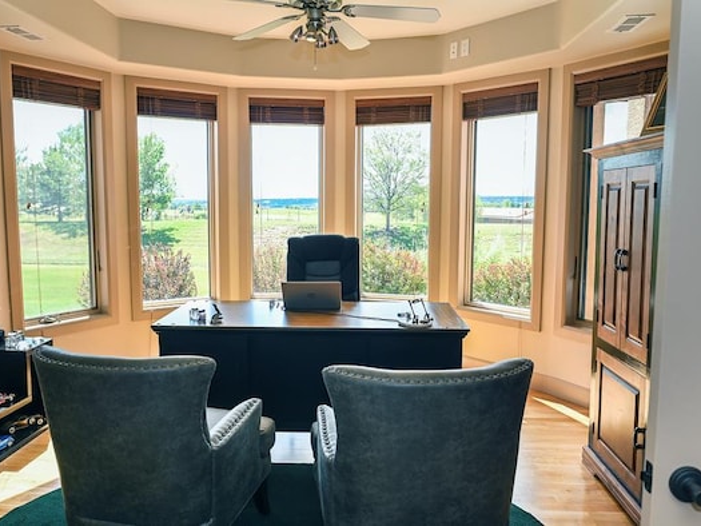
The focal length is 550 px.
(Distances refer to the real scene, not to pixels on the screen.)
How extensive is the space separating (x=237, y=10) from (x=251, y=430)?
2.99m

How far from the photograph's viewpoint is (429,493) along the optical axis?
5.69 ft

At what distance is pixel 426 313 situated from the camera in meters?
3.36

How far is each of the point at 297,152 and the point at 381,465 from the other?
3862 mm

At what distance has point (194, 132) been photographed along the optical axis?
4866 mm

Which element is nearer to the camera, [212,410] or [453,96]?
[212,410]

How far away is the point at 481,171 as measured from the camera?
190 inches

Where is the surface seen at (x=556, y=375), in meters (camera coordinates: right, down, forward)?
(1.57, 0.87, 4.32)

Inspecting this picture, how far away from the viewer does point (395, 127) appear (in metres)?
5.08

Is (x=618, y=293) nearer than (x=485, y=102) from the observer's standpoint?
Yes

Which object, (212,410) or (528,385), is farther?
(212,410)

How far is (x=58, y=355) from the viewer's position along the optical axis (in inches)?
72.7

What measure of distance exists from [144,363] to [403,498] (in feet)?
3.07

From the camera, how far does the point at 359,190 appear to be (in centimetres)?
516

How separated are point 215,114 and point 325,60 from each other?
106 centimetres

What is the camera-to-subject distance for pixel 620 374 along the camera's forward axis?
2794mm

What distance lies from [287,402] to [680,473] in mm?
2517

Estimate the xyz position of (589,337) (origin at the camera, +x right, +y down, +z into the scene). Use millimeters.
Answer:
(1701, 528, 4027)

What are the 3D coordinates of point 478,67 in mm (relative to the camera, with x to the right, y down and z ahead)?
(983, -1504, 4309)

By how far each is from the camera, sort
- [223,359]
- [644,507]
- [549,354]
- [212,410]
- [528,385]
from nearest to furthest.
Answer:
[644,507] < [528,385] < [212,410] < [223,359] < [549,354]

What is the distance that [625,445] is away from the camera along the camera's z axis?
2.72 m

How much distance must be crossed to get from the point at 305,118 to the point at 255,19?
1115 millimetres

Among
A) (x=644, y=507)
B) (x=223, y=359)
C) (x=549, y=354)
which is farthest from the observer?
(x=549, y=354)
